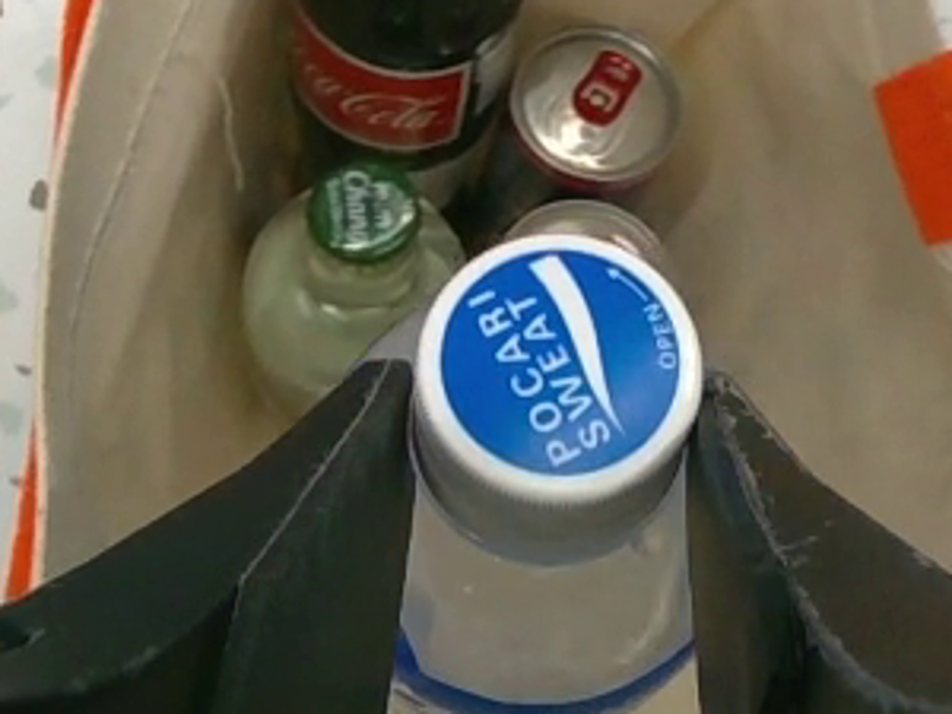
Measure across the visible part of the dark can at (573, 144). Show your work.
Actual size ≈ 4.4 cm
Edges: (506, 122), (650, 170)
Size in pixels = √((650 - 506)² + (170 - 122)²) = 152 px
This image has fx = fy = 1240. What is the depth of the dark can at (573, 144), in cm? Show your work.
Distance from the camera = focal length × actual size / size in pixels = 1240 × 4.4 / 152 = 35.9 cm
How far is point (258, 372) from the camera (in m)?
0.364
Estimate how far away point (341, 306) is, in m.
0.315
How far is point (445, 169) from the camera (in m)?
0.370
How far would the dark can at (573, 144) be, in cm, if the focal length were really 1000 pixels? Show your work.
Distance from the camera = focal length × actual size / size in pixels = 1000 × 4.4 / 152 = 28.9 cm
